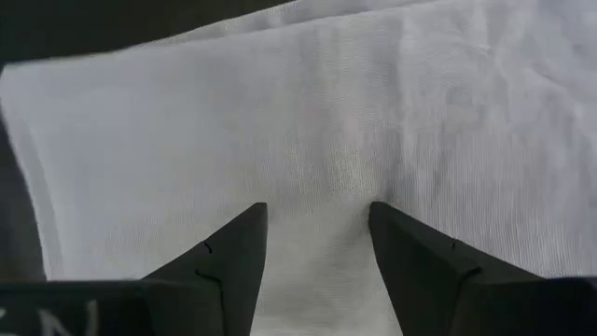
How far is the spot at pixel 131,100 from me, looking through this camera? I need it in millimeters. 111 mm.
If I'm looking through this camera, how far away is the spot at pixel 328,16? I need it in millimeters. 99 mm.
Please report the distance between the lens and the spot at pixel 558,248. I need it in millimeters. 99 mm.
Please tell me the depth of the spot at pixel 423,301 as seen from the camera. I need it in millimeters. 74 mm.
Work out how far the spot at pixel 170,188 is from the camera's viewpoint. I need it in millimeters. 117 mm.
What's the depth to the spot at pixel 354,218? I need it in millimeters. 106 mm.
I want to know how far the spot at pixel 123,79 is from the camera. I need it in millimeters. 110 mm.
